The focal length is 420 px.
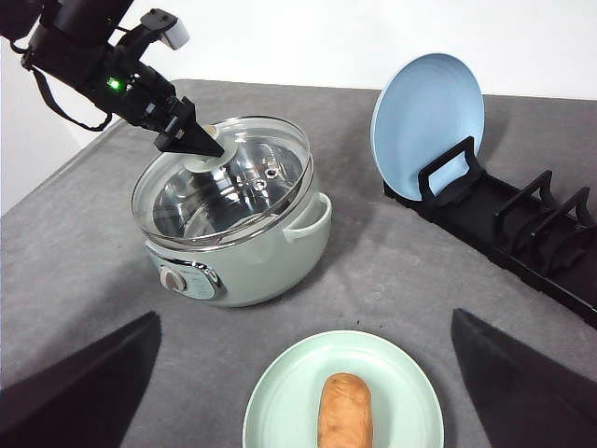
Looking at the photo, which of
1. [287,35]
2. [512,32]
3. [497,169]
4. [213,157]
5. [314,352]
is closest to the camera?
[314,352]

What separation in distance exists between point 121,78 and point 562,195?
1.888 ft

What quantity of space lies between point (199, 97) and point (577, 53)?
786 millimetres

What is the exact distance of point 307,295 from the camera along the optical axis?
565 millimetres

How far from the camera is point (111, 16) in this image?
15.16 inches

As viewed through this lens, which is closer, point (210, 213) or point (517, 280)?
point (517, 280)

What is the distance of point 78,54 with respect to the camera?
0.39 metres

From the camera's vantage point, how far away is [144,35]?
1.427ft

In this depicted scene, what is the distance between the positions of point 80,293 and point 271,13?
65.1 centimetres

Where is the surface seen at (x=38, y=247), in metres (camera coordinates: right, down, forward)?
(-0.478, 0.045, 0.757)

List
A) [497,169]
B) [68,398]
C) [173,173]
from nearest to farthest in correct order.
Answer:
[68,398]
[173,173]
[497,169]

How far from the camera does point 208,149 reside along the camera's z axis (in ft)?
1.75

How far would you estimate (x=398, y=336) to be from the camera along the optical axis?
0.50 meters

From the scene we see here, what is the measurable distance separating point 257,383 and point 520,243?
1.171ft

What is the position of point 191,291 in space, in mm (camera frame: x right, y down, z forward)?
(-144, 86, 527)

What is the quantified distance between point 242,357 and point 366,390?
174 millimetres

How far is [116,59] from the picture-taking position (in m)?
0.41

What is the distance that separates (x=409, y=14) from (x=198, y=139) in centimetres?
48.2

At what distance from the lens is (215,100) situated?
3.310 ft

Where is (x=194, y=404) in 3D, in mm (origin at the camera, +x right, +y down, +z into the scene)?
(-131, 212, 494)

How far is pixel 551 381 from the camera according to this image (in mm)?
84

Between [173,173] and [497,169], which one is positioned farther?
[497,169]

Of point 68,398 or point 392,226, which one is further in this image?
point 392,226
